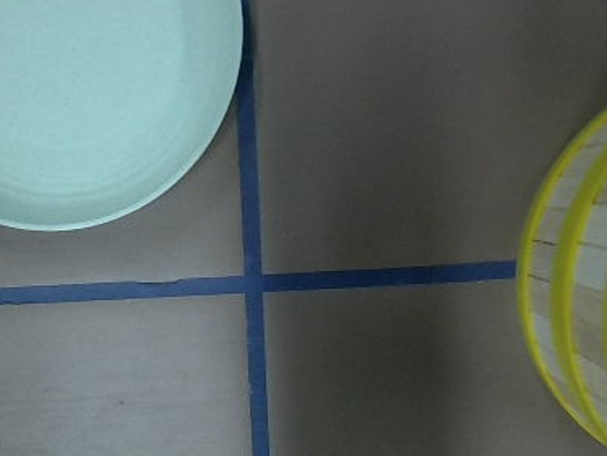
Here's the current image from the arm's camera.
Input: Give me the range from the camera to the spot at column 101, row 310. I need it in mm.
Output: Approximately 415 millimeters
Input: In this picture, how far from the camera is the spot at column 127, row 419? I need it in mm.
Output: Approximately 419 millimeters
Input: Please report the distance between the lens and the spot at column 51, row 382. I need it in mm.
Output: Approximately 415 millimeters
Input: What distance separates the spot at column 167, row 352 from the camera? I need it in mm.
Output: Approximately 418 millimeters
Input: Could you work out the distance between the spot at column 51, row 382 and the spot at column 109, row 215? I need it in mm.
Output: Approximately 108 millimeters
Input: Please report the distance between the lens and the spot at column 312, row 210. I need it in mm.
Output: Approximately 417 millimeters
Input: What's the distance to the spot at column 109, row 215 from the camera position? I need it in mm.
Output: Approximately 388 millimeters
